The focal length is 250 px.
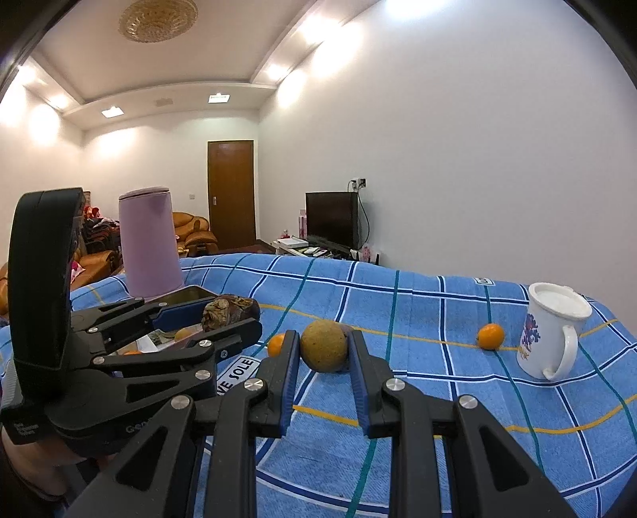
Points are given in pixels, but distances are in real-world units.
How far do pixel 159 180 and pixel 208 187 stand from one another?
3.067ft

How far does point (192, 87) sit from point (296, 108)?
1.733m

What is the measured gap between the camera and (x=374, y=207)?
1747 mm

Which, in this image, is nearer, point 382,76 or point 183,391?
point 183,391

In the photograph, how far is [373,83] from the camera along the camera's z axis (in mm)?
1441

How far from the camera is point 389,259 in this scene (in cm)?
170.9

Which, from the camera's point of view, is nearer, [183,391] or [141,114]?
[183,391]

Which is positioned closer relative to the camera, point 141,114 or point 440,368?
point 440,368

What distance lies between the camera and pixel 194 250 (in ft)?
10.214

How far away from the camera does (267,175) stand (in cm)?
367.2

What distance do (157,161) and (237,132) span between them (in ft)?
5.146

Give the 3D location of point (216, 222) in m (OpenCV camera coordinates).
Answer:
(-1.892, -0.939, 4.047)

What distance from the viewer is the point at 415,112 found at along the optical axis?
1.225 metres

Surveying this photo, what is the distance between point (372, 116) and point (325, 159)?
2.404ft

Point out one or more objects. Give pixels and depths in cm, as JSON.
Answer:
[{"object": "yellow-brown round fruit", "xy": [323, 346], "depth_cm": 10.9}]

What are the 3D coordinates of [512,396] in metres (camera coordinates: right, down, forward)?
(0.192, 0.122, 0.167)

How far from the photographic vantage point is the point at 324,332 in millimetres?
112

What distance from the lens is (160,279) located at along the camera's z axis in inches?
16.31
